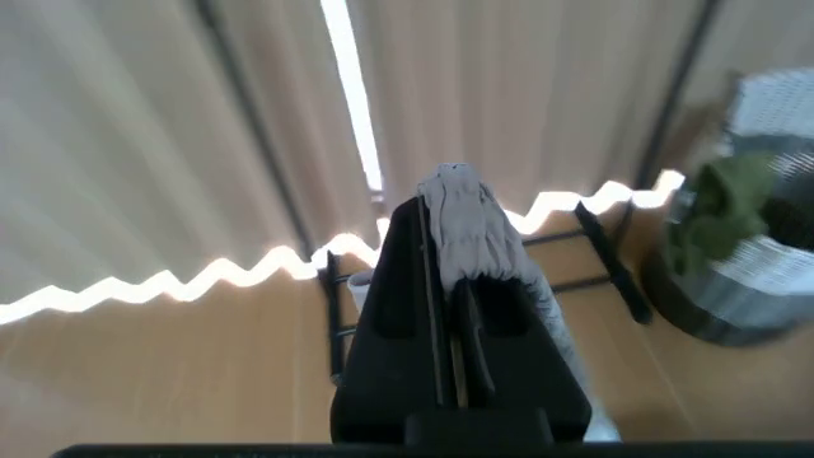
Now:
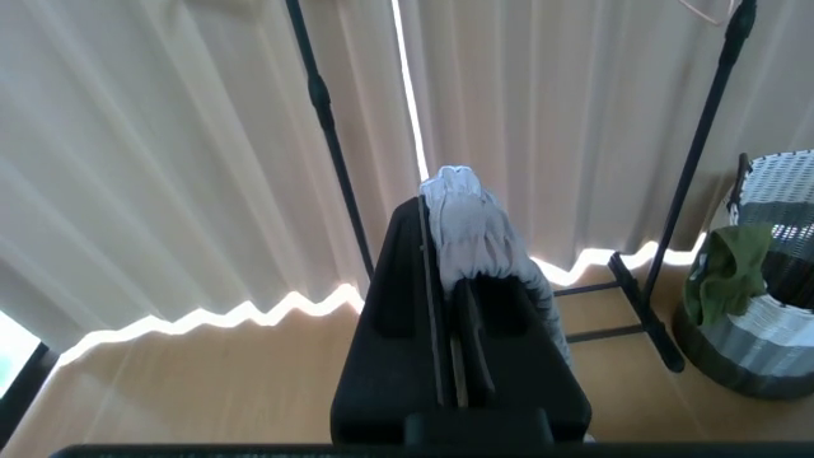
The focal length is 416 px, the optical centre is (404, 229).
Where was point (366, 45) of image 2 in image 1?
out of view
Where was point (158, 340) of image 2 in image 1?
[55, 318]
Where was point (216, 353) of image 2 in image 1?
[128, 332]
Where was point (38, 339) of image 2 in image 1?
out of view
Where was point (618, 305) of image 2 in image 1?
[583, 255]
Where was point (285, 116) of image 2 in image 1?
[164, 26]
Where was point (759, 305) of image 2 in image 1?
[755, 250]
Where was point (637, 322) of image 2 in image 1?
[604, 273]
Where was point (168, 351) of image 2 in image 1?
[69, 331]
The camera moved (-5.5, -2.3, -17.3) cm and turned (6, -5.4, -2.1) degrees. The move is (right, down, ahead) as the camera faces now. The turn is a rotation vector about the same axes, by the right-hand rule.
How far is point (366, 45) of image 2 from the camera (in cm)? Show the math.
In image 1: out of view, so can't triangulate
Depth by eye ≈ 83.0 cm
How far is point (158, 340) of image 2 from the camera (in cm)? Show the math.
In image 1: (55, 318)
Lens distortion: small
Corrected for the turn = (55, 318) rotated by (-6, 5.4, 2.1) degrees = (106, 345)
Parallax in x = 106 - 158 = -52 px
Pixels from centre = 106 - 404 = -298 px
Depth = (focal length · move right - pixels from centre · move ahead) / parallax = (416 · (-5.5) - (-298) · (-17.3)) / (-52) = (-2288 - 5155.4) / (-52) = -7443.4 / (-52) = 143.1 cm
